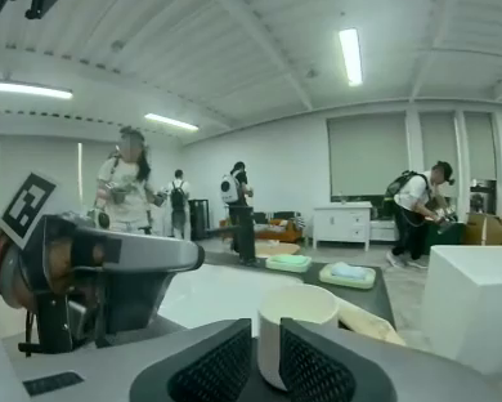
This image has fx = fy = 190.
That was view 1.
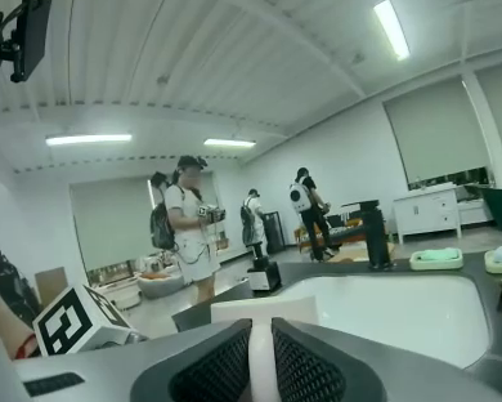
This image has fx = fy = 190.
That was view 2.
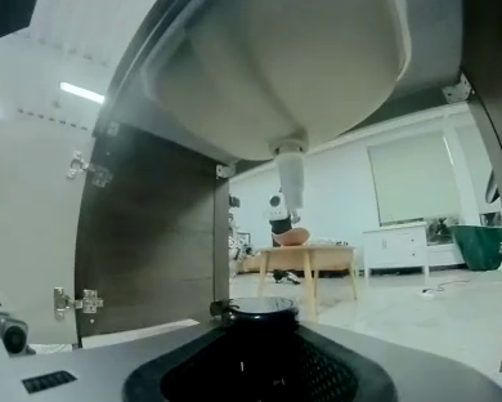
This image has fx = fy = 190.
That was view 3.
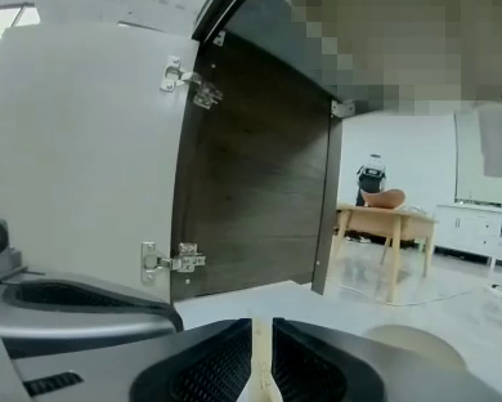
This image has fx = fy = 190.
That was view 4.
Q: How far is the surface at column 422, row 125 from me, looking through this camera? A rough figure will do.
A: 275 cm
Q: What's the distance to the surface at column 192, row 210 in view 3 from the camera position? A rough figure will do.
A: 60 cm
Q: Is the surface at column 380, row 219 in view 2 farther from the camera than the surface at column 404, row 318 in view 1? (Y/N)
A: N
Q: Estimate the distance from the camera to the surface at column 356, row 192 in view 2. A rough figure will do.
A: 358 cm
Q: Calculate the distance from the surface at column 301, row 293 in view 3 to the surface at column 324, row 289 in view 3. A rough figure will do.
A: 34 cm
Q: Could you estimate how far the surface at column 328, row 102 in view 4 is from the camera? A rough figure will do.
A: 52 cm
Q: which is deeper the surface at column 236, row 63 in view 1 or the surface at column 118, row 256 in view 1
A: The surface at column 236, row 63 in view 1
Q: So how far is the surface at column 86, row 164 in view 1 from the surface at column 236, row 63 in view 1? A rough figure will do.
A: 364 cm
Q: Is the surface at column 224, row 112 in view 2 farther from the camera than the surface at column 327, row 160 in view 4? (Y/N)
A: Y
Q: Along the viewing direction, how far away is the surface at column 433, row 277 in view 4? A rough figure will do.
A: 113 cm
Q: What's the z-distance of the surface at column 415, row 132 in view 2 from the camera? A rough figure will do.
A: 274 cm
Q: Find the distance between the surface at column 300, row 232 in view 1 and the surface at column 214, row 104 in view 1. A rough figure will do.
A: 303 cm
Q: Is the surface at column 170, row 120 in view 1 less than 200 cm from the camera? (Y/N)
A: N
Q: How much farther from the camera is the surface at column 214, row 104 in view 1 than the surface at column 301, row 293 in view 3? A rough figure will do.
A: 177 cm
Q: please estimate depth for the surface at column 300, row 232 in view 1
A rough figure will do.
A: 366 cm
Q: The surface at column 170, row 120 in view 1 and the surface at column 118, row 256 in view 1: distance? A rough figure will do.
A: 389 cm
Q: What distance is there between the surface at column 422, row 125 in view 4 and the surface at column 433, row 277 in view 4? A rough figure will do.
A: 307 cm
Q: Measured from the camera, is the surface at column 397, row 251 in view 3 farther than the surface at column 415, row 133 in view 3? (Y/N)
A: N
